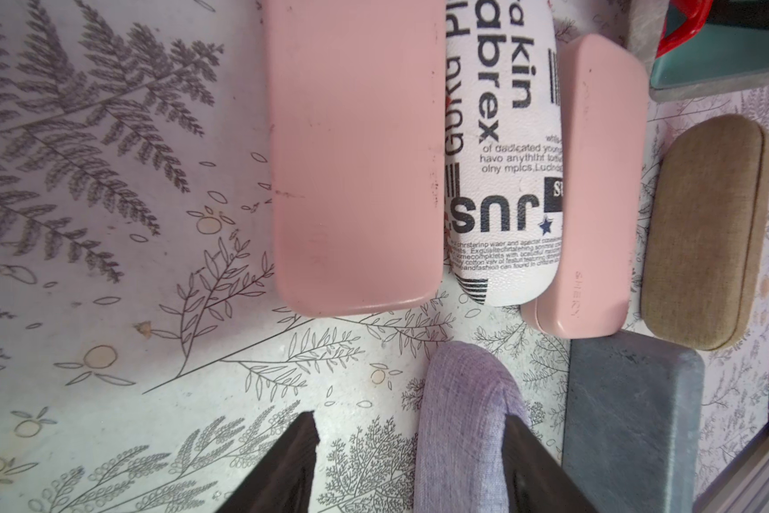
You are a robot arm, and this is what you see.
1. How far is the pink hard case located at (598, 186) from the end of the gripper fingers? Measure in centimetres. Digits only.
15.6
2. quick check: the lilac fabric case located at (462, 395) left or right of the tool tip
right
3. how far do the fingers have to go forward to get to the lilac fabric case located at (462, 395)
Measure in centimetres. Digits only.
2.6
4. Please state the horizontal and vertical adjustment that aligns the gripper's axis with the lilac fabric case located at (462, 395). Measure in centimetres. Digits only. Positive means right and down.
[1.9, 2.0]
